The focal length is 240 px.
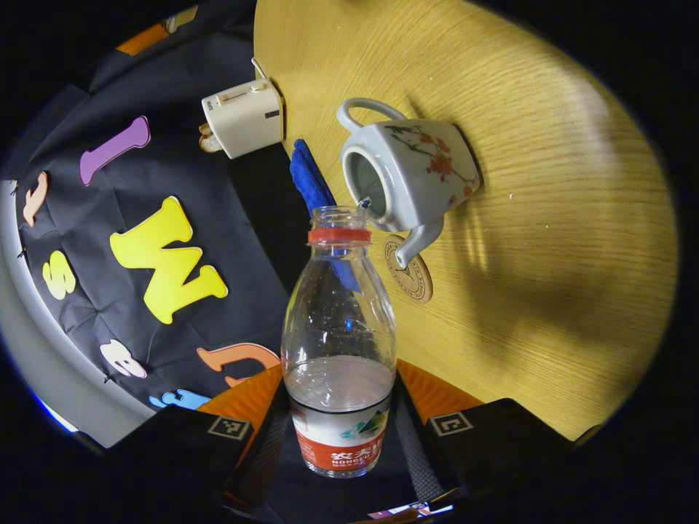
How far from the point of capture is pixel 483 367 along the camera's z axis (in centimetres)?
19.1

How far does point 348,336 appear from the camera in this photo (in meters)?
0.09

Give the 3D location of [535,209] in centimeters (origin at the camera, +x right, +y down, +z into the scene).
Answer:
(9.5, -3.1, 8.8)

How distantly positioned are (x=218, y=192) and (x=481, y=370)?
0.65m

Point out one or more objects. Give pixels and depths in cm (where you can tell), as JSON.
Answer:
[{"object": "water bottle", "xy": [339, 342]}, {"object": "teapot", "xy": [405, 171], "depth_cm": 8.4}, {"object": "coaster", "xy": [413, 271]}, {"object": "blue towel", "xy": [309, 178]}]

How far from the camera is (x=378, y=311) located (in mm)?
96

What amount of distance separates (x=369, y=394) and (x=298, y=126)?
1.532 feet

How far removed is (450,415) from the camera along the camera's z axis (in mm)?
62

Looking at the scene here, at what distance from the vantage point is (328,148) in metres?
0.31

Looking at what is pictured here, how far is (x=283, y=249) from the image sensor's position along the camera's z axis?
1.866ft

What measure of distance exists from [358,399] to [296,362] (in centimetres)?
3.3

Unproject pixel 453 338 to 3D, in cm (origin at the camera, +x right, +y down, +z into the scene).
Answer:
(11.9, 9.8, 23.1)

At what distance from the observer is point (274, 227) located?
0.55 metres

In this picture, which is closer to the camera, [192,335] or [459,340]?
[459,340]

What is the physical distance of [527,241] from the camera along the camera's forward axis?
102 mm

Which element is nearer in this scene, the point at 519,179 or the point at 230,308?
the point at 519,179

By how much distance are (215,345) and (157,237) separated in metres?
0.41
